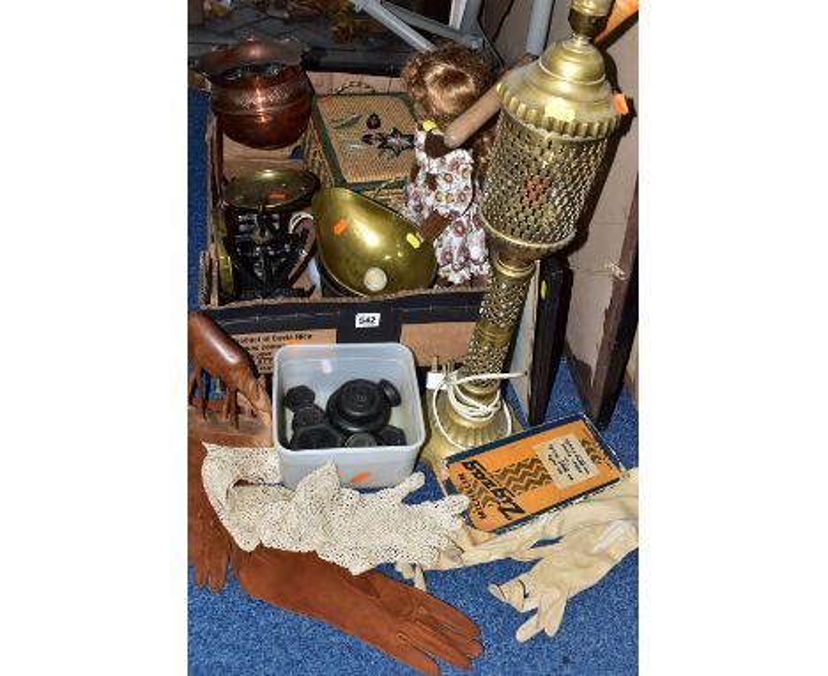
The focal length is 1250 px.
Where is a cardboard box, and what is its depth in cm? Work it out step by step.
Location: (375, 314)
Edges: (209, 218), (552, 374)
Span in pixels = sqrt((552 - 209)^2 + (374 - 218)^2) = 377 px
Physical span: about 52.3 cm
Depth = focal length * physical span / span in pixels = 1250 * 52.3 / 377 = 173.4 cm
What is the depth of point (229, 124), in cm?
208.8
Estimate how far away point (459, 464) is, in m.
1.676
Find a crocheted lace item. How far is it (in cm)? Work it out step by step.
Location: (326, 512)
Edges: (206, 487), (450, 540)
Span in pixels = sqrt((450 - 206)^2 + (540 - 487)^2) = 250 px
Physical span: about 31.8 cm
Depth = focal length * physical span / span in pixels = 1250 * 31.8 / 250 = 159.0 cm
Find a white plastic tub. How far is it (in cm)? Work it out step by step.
Location: (324, 383)
Edges: (289, 345), (407, 475)
Span in pixels = sqrt((407 - 289)^2 + (475 - 345)^2) = 176 px
Physical span: about 24.2 cm
Depth = focal length * physical span / span in pixels = 1250 * 24.2 / 176 = 171.9 cm
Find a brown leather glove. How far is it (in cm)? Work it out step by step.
Location: (204, 526)
Edges: (190, 436), (214, 591)
Span in pixels = sqrt((214 - 190)^2 + (591 - 436)^2) = 157 px
Physical span: about 20.1 cm
Depth = focal length * physical span / span in pixels = 1250 * 20.1 / 157 = 160.0 cm
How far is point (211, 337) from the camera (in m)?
1.620
